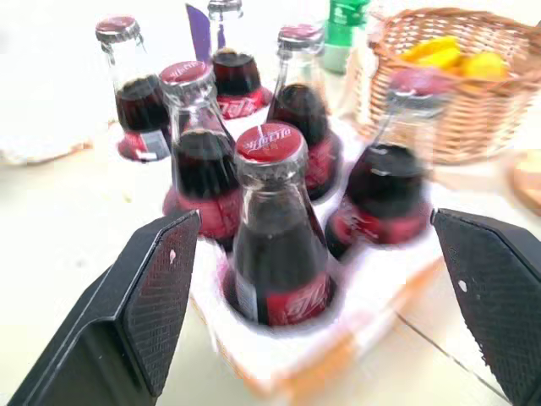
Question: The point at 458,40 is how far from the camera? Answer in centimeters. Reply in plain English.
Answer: The point at 458,40 has a depth from the camera of 48.2 cm.

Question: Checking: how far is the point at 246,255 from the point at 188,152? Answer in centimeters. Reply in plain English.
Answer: The Euclidean distance from the point at 246,255 to the point at 188,152 measures 7.0 cm.

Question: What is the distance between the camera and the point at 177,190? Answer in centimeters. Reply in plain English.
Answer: The estimated depth of the point at 177,190 from the camera is 20.4 cm.

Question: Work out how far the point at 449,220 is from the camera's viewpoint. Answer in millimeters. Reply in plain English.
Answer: The depth of the point at 449,220 is 94 mm.

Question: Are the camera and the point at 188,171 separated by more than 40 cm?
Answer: No

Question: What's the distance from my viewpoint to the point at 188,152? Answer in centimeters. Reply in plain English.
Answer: In this image, the depth of the point at 188,152 is roughly 18.8 cm.

